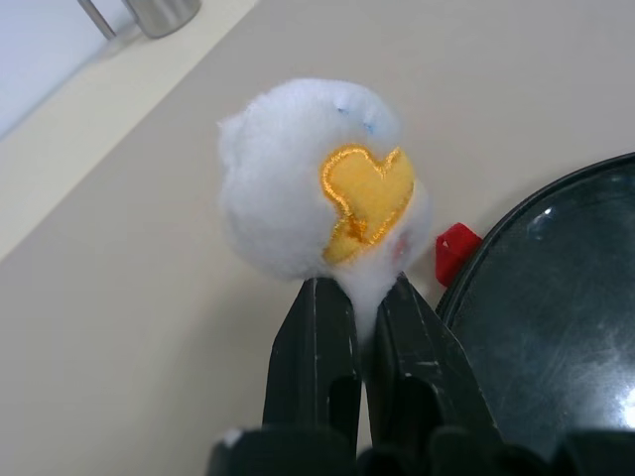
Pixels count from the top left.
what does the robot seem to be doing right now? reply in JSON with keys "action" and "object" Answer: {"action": "holding in gripper", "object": "fluffy white plush item"}
Could you estimate how far the fluffy white pom-pom charm @ (317, 178) is from the camera? Use a full sentence. Answer: Looking through the camera, the fluffy white pom-pom charm @ (317, 178) is about 7.6 cm away.
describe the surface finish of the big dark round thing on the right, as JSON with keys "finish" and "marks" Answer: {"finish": "glossy", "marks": "bright light reflections"}
Which sits closer to the camera, the spot at (591, 347) or the spot at (64, 199), in this frame? Use a full sentence. Answer: Measured from the camera, the closer of the spot at (591, 347) and the spot at (64, 199) is the spot at (591, 347).
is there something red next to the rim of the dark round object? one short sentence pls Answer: Yes, a small red object sits right by its rim.
